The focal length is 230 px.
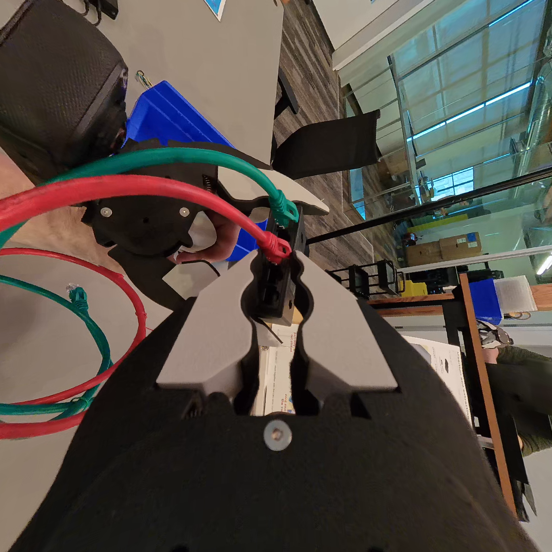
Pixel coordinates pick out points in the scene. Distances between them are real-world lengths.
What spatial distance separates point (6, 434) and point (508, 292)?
1.678 metres

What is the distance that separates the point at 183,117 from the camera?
0.437 metres

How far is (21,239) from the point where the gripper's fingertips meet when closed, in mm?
196

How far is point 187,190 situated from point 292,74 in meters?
3.525

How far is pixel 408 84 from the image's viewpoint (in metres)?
4.480

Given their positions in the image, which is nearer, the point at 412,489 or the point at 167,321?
the point at 412,489

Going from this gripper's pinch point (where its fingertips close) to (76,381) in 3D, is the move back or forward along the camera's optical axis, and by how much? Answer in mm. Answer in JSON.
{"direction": "forward", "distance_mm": 164}

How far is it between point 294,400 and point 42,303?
368 mm

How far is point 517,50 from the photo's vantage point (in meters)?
3.890

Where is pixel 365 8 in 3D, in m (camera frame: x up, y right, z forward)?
(4.193, 1.404, 3.630)

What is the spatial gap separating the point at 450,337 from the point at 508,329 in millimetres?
2488

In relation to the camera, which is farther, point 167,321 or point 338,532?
point 167,321

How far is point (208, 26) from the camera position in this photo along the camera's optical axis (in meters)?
0.723

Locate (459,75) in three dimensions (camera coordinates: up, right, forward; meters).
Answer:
(3.723, 3.397, 4.293)

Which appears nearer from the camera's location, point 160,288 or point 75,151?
point 75,151

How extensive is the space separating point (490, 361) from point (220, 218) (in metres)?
1.796

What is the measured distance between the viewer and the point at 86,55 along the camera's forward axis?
0.068m

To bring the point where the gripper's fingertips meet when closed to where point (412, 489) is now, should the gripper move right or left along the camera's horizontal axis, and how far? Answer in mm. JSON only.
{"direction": "right", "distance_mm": 24}

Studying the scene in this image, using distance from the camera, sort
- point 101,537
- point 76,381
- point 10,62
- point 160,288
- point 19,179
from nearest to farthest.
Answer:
1. point 101,537
2. point 10,62
3. point 160,288
4. point 19,179
5. point 76,381

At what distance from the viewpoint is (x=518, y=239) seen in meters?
4.260

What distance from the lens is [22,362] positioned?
281mm

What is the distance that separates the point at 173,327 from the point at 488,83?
688.9 centimetres

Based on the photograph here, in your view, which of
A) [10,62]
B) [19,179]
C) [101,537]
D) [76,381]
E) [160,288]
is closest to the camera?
[101,537]

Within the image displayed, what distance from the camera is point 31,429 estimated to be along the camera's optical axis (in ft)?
0.384

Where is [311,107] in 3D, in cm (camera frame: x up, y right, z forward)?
(218.2, 45.6, 300.1)

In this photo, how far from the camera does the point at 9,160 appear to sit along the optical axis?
0.180m

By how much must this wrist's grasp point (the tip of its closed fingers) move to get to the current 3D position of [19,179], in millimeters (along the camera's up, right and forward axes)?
(55, -187, 15)
